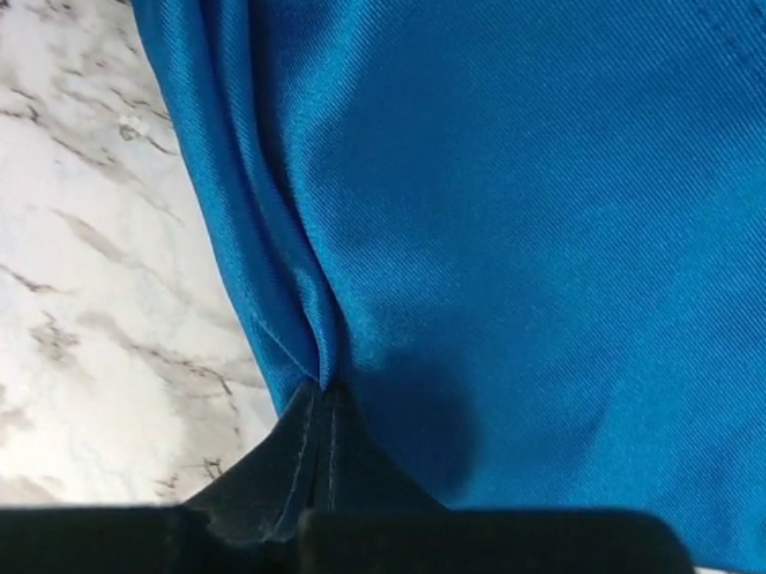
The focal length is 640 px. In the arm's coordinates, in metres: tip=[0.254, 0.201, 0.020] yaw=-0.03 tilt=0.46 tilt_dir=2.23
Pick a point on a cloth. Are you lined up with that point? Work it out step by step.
Cloth: at (531, 172)
Going straight down, the gripper lands at: (327, 397)
Offset right in the picture ≈ 0.039 m
Offset up in the picture ≈ 0.057 m
Picture right, in the arm's axes = (cos(yaw), sin(yaw)) = (cos(-0.03), sin(-0.03)) = (1.000, -0.030)
Picture up, in the arm's axes = (-sin(yaw), cos(yaw)) = (0.030, 1.000)
Move = offset right × picture right + offset up × picture up = 0.039 × (1.000, -0.030) + 0.057 × (0.030, 1.000) = (0.041, 0.056) m
Goal = tip + move = (0.254, 0.201) + (0.041, 0.056) = (0.295, 0.257) m
Distance to move = √(0.041² + 0.056²) = 0.069 m
Lined up (within 0.02 m)? 0.069 ≥ 0.02, so no
